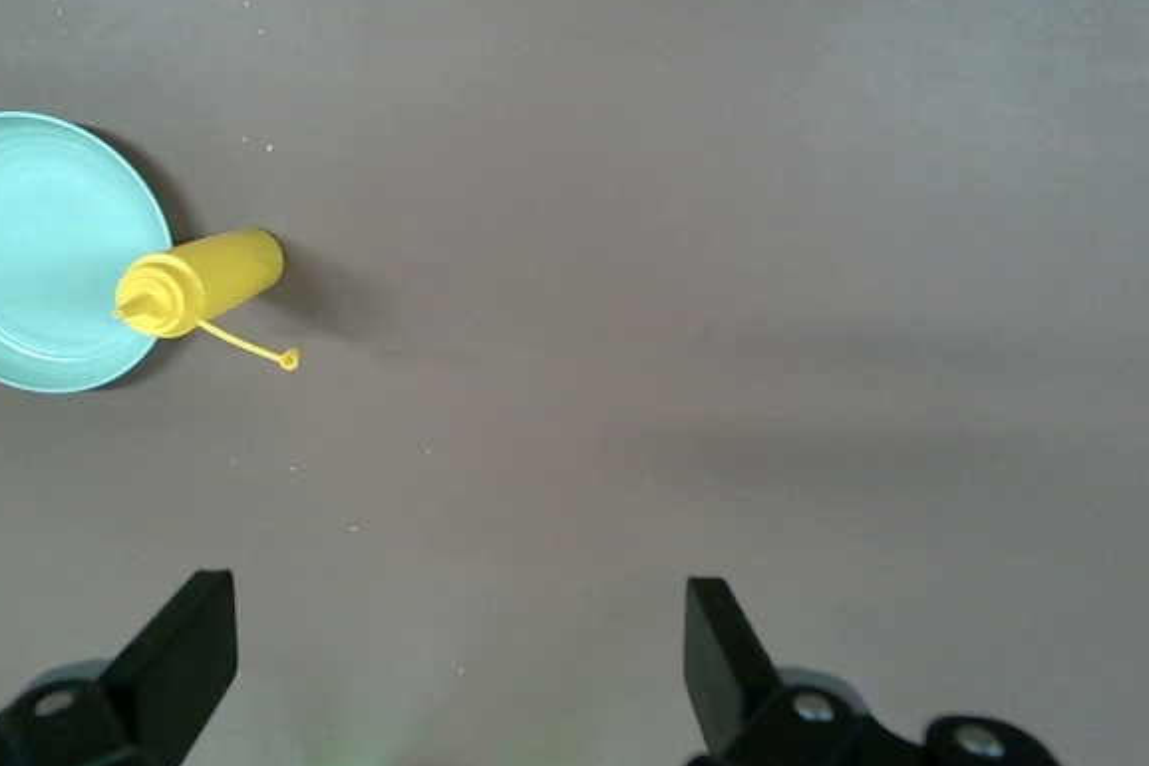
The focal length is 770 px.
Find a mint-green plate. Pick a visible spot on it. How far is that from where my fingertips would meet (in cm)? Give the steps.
Where the fingertips would meet: pixel (467, 594), depth ≈ 16.4 cm
Mint-green plate: pixel (24, 219), depth ≈ 55.1 cm
Forward = object depth - fingertip depth = 55.1 - 16.4 = 38.7 cm
Right of the fingertips ≈ -34.6 cm
Down from the fingertips ≈ -12.8 cm
Total distance = √(forward² + right² + down²) = √(38.7² + (-34.6)² + (-12.8)²) = 53.5 cm
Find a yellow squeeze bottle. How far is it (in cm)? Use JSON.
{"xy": [169, 291], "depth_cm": 41.0}
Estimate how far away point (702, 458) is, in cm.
57.6
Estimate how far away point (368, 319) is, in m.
0.561
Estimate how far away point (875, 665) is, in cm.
61.0
